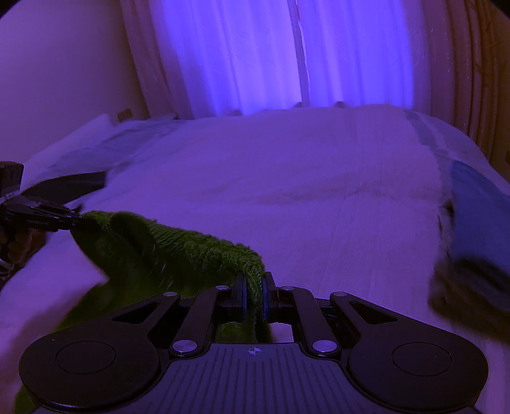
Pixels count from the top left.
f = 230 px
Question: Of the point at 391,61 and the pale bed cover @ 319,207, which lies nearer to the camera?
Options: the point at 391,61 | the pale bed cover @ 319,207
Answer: the pale bed cover @ 319,207

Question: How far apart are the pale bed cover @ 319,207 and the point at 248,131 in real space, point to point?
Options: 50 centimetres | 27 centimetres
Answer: 50 centimetres

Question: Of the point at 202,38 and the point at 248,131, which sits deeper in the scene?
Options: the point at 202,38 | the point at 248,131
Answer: the point at 202,38

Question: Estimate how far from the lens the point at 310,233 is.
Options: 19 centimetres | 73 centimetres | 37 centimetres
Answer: 37 centimetres

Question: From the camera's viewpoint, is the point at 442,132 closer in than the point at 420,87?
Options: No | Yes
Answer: Yes

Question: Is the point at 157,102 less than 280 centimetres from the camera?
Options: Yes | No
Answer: Yes

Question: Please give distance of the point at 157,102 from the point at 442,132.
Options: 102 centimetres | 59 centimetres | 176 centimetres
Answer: 176 centimetres

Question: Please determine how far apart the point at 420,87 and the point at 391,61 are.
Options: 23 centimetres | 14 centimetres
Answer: 23 centimetres

